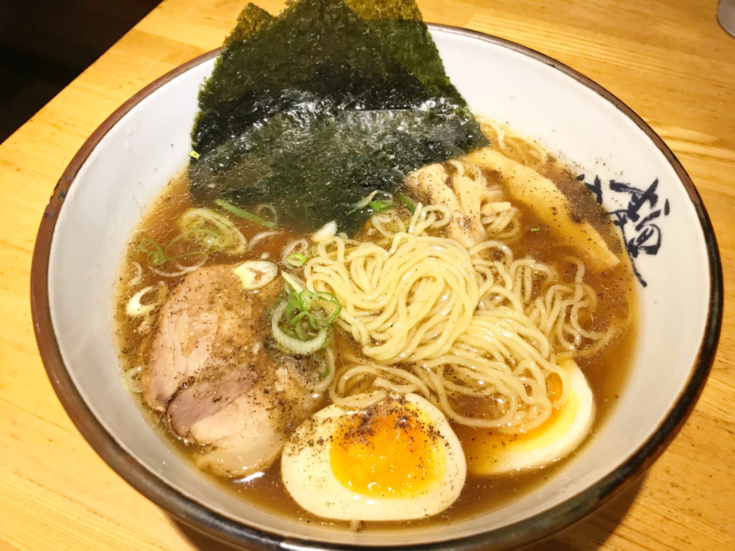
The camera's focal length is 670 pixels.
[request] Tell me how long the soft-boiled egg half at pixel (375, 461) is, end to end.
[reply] 0.051 meters.
